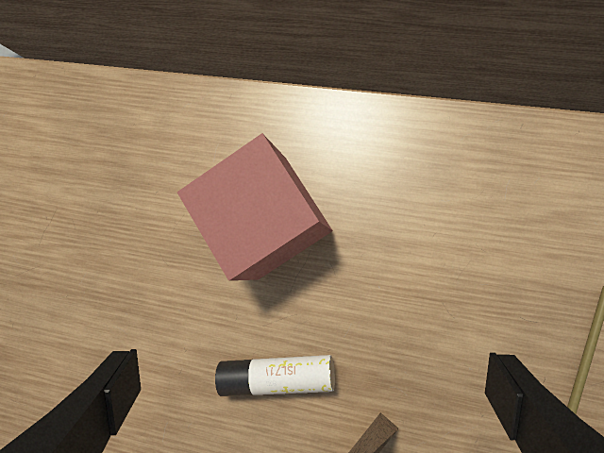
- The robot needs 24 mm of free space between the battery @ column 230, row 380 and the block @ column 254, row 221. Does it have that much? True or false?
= True.
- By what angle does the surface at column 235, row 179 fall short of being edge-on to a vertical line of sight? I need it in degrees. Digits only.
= 90
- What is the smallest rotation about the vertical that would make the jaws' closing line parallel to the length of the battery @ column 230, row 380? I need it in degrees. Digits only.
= 5
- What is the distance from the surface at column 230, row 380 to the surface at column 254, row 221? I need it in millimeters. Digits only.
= 101
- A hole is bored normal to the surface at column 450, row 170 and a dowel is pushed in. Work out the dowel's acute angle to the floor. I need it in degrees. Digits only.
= 90
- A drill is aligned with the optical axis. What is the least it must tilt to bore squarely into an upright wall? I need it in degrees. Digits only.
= 78
